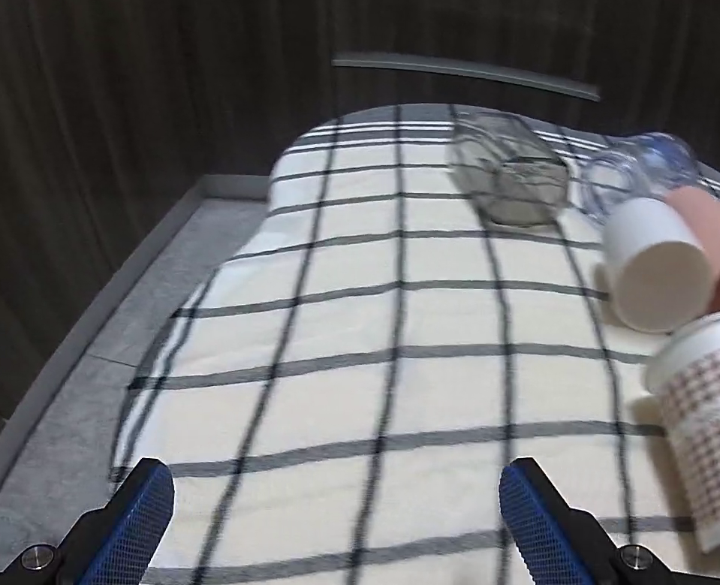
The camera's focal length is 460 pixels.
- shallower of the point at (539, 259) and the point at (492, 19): the point at (539, 259)
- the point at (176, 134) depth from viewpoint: 104.4 cm
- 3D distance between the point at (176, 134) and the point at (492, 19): 78.5 cm
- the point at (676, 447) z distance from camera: 16.5 cm
